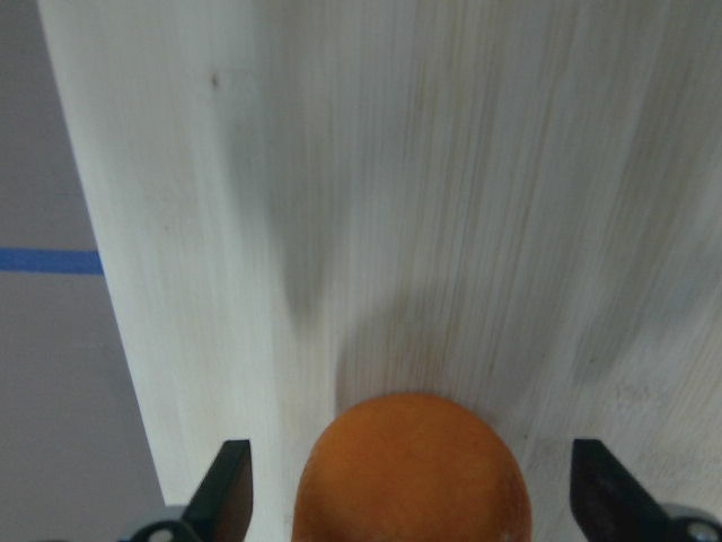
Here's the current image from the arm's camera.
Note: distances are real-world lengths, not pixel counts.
Prompt: Judging from the image, how far is the spot at x=128, y=305 from the spot at x=229, y=180?
Response: approx. 6.3cm

Prompt: Could you estimate how far the spot at x=661, y=365 is from the camera?
Response: approx. 17.2cm

Prompt: How far is the spot at x=128, y=305 from me, looking through this camera?
Response: approx. 18.0cm

Prompt: For this image, determine the depth of the spot at x=229, y=180.
Response: approx. 15.3cm

Prompt: Guess how far the spot at x=540, y=437 is from the lens.
Response: approx. 19.4cm

Prompt: How far is the spot at x=24, y=313 from where the picture was taken?
Response: approx. 19.8cm

